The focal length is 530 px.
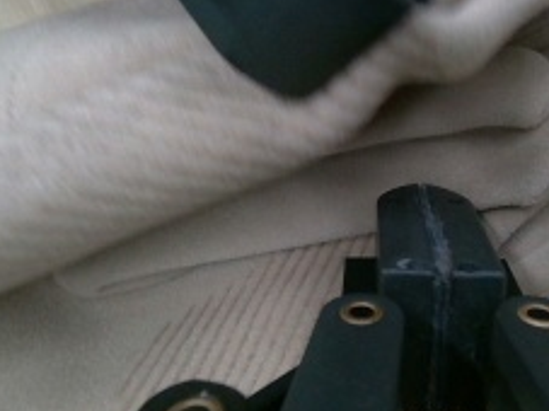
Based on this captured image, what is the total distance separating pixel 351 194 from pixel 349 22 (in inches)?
1.58

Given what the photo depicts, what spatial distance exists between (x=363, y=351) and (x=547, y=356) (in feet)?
0.071

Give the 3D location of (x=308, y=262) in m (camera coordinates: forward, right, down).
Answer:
(0.106, 0.007, 0.011)

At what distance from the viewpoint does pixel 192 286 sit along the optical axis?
0.121m

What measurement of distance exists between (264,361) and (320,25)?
6.1 centimetres

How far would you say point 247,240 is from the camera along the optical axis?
10.3 cm

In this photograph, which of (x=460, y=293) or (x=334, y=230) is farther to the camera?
(x=334, y=230)

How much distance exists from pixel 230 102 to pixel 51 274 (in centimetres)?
7.7

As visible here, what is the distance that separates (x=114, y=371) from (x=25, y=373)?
0.85 inches

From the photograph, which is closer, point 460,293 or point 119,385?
point 460,293

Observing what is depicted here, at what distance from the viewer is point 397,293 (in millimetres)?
73

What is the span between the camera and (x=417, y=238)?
0.080m

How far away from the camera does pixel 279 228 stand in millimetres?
102

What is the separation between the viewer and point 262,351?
0.099m

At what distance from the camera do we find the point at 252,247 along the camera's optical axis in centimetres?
10.4

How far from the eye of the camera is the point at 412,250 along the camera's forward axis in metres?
0.077

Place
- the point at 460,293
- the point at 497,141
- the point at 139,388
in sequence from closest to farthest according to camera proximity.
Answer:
the point at 460,293 < the point at 497,141 < the point at 139,388

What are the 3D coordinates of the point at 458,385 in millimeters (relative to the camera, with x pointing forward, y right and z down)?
(74, 27, 26)

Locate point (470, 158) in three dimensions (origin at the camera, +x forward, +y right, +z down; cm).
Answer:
(9.4, 3.7, -0.9)

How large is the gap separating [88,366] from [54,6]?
0.124m

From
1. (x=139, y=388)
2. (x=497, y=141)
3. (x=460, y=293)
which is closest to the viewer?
(x=460, y=293)

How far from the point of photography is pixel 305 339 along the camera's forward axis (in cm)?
9.8
